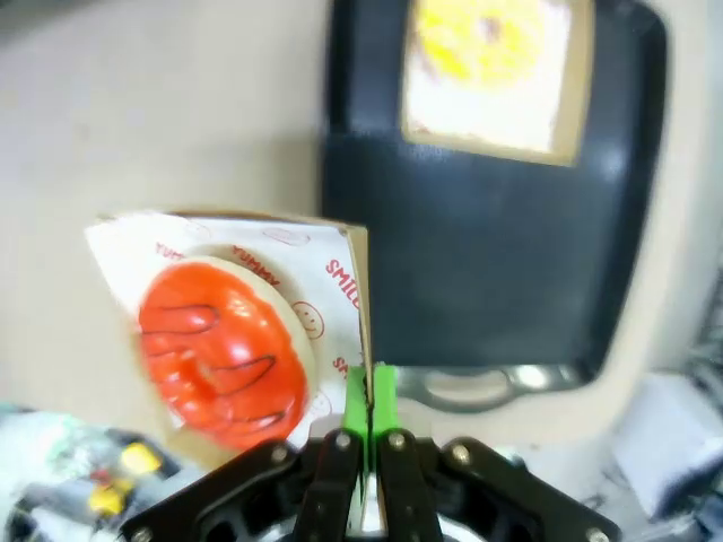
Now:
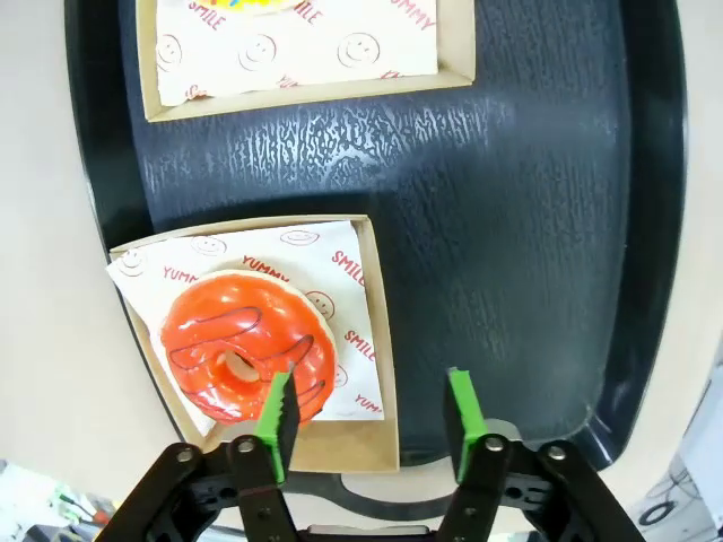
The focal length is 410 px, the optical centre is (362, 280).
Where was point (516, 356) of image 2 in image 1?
[549, 300]
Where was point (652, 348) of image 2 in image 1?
[626, 301]
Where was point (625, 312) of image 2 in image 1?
[611, 280]
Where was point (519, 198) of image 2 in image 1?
[566, 207]
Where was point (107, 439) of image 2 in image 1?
hidden
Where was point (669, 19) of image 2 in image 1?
[661, 124]
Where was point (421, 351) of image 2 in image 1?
[498, 292]
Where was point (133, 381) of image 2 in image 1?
hidden
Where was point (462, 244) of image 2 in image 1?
[533, 229]
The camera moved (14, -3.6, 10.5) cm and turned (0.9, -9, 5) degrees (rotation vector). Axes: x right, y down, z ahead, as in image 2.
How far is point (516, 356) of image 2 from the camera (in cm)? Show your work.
Same point in image 1: (549, 300)
Lens distortion: too large to triangulate
Estimated depth: about 21.5 cm
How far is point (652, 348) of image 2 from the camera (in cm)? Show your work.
Same point in image 1: (626, 301)
Lens distortion: too large to triangulate
Estimated depth: about 17.9 cm
